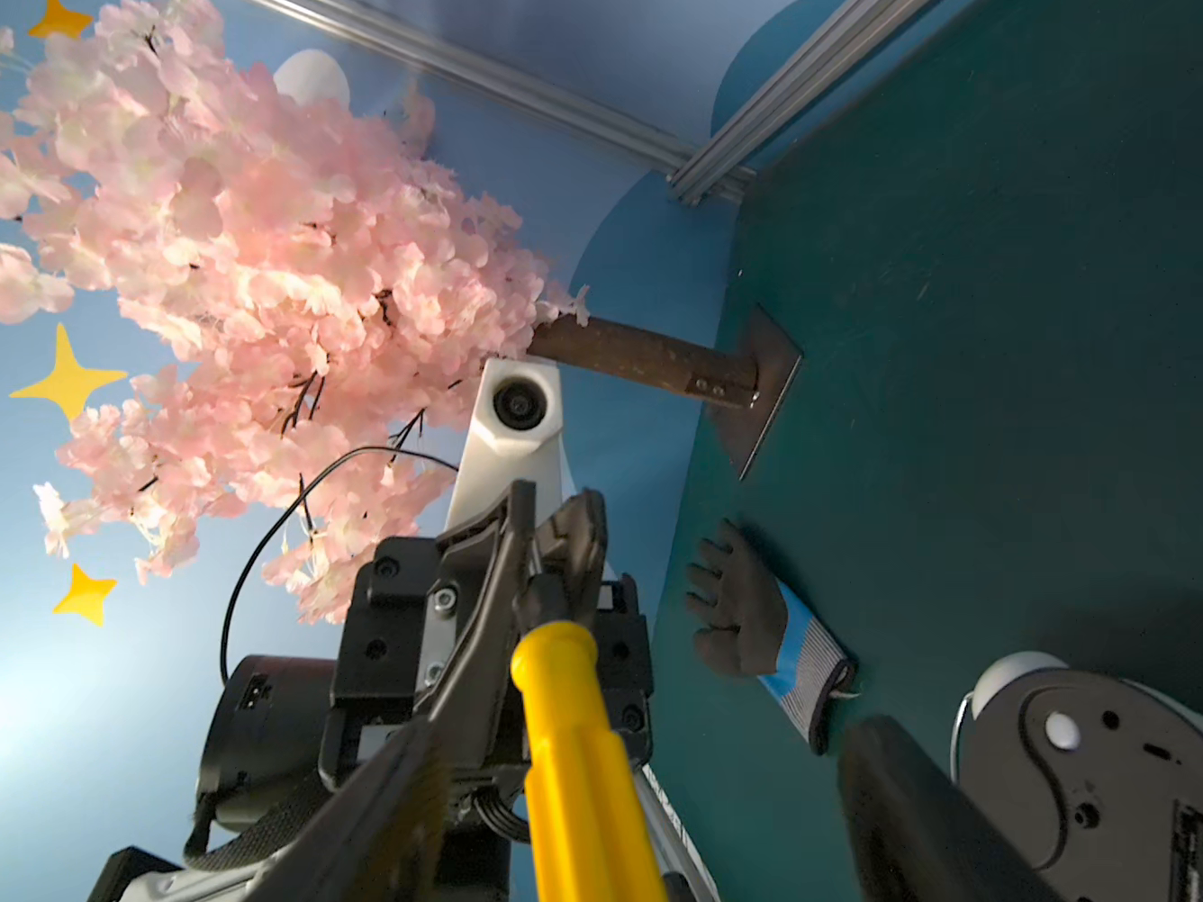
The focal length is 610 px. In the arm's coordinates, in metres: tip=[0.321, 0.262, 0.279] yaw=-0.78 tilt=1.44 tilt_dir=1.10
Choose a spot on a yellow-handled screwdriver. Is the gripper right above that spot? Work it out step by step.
Yellow-handled screwdriver: pixel (585, 797)
Where the gripper would land: (631, 767)
Error right in the image ~ -0.003 m
Error up in the image ~ -0.004 m
Image right, in the arm's axes = (cos(yaw), sin(yaw)) = (cos(-0.78), sin(-0.78)) = (0.711, -0.703)
Image up, in the arm's axes = (-sin(yaw), cos(yaw)) = (0.703, 0.711)
Move = error right * image right + error up * image up = -0.003 * (0.711, -0.703) + (-0.004) * (0.703, 0.711) = (-0.005, -0.001) m
New position = tip + move = (0.321, 0.262) + (-0.005, -0.001) = (0.316, 0.261) m
Length of the move = sqrt((-0.005)**2 + (-0.001)**2) = 0.005 m
Lined up (within 0.02 m)? 0.005 < 0.02, so yes
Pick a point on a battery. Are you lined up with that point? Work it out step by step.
Battery: pixel (1202, 882)
Where the gripper would land: (631, 767)
Error right in the image ~ -0.049 m (measured parallel to the ground, though from here the point appears right of the landing spot)
Error up in the image ~ 0.008 m (measured parallel to the ground, though from here the point appears below the landing spot)
Image right, in the arm's axes = (cos(yaw), sin(yaw)) = (cos(-0.78), sin(-0.78)) = (0.711, -0.703)
Image up, in the arm's axes = (-sin(yaw), cos(yaw)) = (0.703, 0.711)
Move = error right * image right + error up * image up = -0.049 * (0.711, -0.703) + 0.008 * (0.703, 0.711) = (-0.029, 0.040) m
New position = tip + move = (0.321, 0.262) + (-0.029, 0.040) = (0.292, 0.302) m
Length of the move = sqrt((-0.029)**2 + 0.040**2) = 0.049 m
Lined up (within 0.02 m)? 0.049 >= 0.02, so no
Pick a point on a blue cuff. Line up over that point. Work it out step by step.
Blue cuff: pixel (797, 644)
Where the gripper would land: (631, 767)
Error right in the image ~ -0.269 m (measured parallel to the ground, though from here the point appears right of the landing spot)
Error up in the image ~ 0.187 m
Image right, in the arm's axes = (cos(yaw), sin(yaw)) = (cos(-0.78), sin(-0.78)) = (0.711, -0.703)
Image up, in the arm's axes = (-sin(yaw), cos(yaw)) = (0.703, 0.711)
Move = error right * image right + error up * image up = -0.269 * (0.711, -0.703) + 0.187 * (0.703, 0.711) = (-0.060, 0.322) m
New position = tip + move = (0.321, 0.262) + (-0.060, 0.322) = (0.261, 0.584) m
Length of the move = sqrt((-0.060)**2 + 0.322**2) = 0.328 m
Lined up before moving (within 0.02 m)? 0.328 >= 0.02, so no
